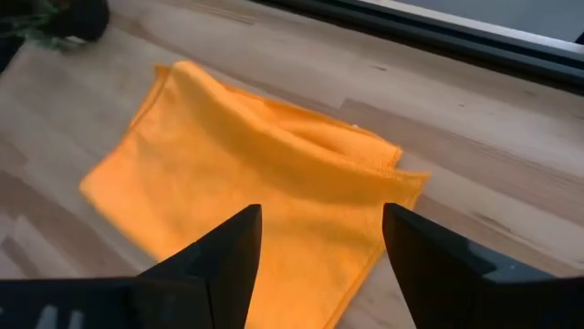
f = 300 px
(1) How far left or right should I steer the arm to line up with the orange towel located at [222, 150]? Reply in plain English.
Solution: About 89 mm left.
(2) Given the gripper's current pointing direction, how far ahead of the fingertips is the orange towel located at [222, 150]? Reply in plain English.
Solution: Still 201 mm.
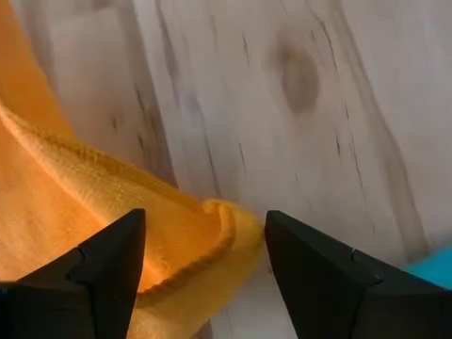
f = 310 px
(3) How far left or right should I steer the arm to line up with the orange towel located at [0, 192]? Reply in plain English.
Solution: About 94 mm left.
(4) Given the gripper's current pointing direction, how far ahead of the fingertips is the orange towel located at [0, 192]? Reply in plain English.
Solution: Still 29 mm.
